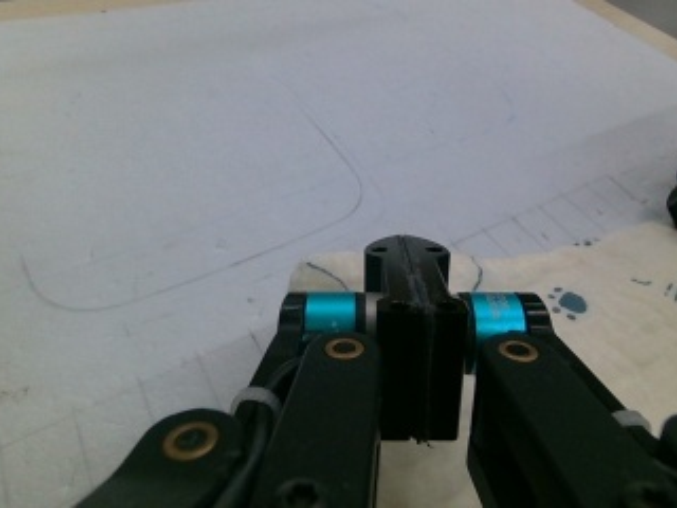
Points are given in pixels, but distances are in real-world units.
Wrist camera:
Q: How far is the spot at pixel (161, 295) from the spot at pixel (500, 443)?
A: 139 mm
Q: Let me know the depth of the spot at pixel (276, 202).
A: 211 mm
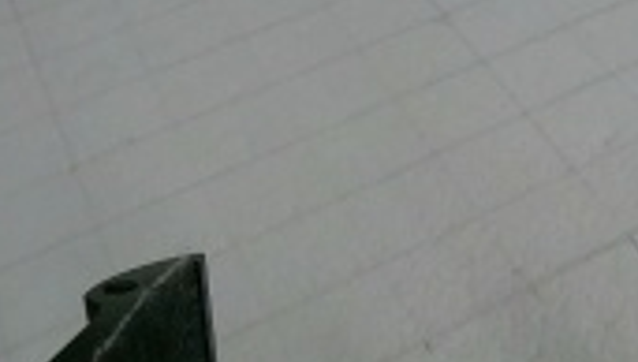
Q: How far is the spot at pixel (169, 360) from the spot at pixel (244, 54)?
A: 129 mm
Q: Let me know the depth of the spot at pixel (169, 360).
A: 91 mm
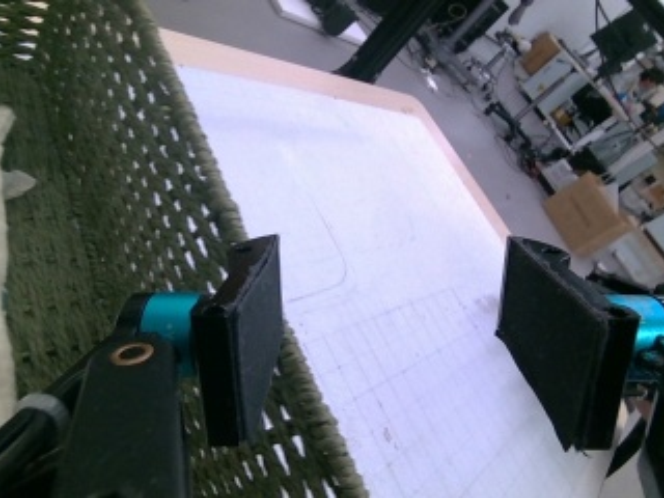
Q: How far is the spot at pixel (285, 169) from the spot at pixel (488, 69)?
A: 3724 mm
Q: Let me know the depth of the spot at pixel (289, 106).
A: 464 mm
